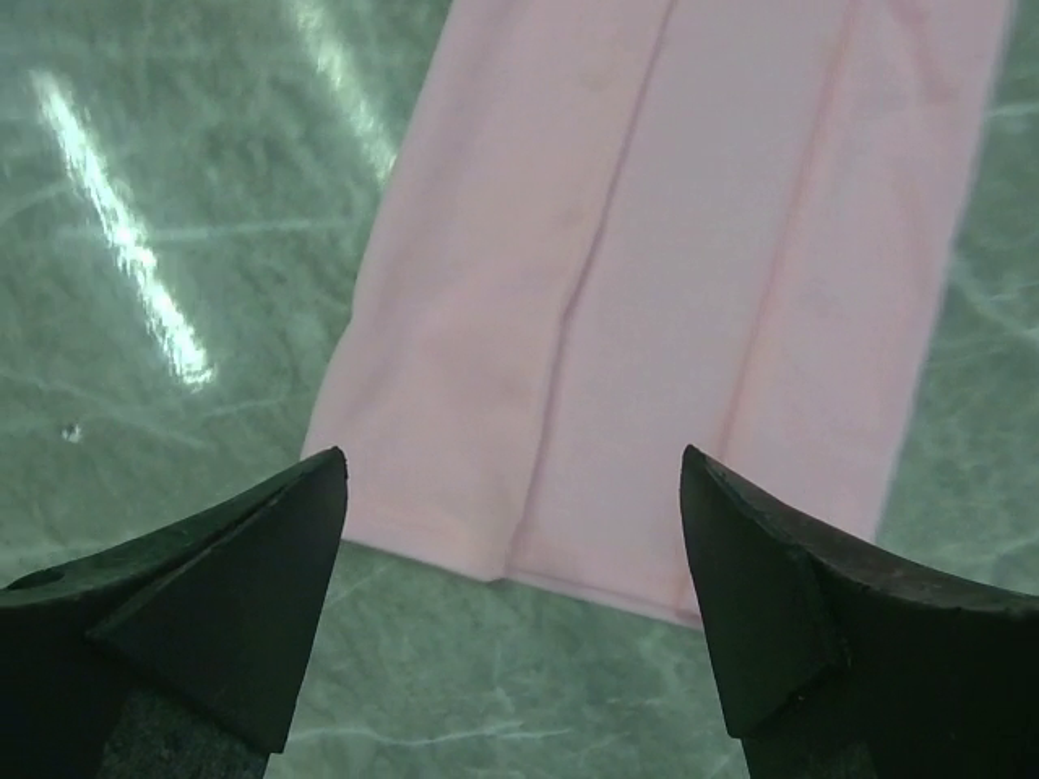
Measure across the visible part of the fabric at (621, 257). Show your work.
Real span ≈ 27.6 cm
Edge pixels: (386, 197), (928, 337)
Apparent span = √((928 - 386)² + (337 - 197)²) = 560 px
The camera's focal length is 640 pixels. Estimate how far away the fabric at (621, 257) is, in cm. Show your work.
Depth = focal length × real span / apparent span = 640 × 27.6 / 560 = 31.5 cm
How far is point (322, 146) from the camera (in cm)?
27.8
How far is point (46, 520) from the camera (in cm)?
25.4
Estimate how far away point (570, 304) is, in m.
0.29
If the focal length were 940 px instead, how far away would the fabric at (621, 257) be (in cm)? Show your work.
Depth = focal length × real span / apparent span = 940 × 27.6 / 560 = 46.3 cm
